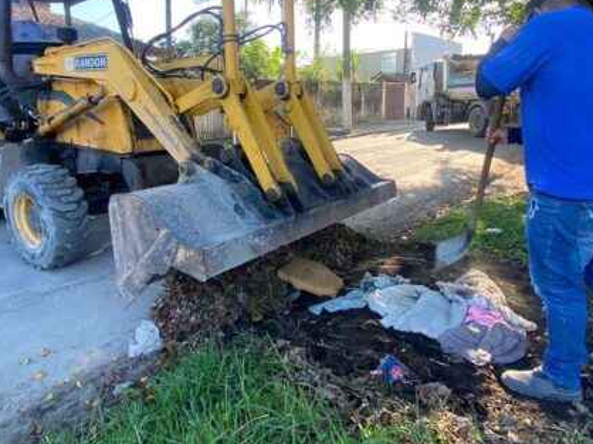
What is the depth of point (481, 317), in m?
2.957
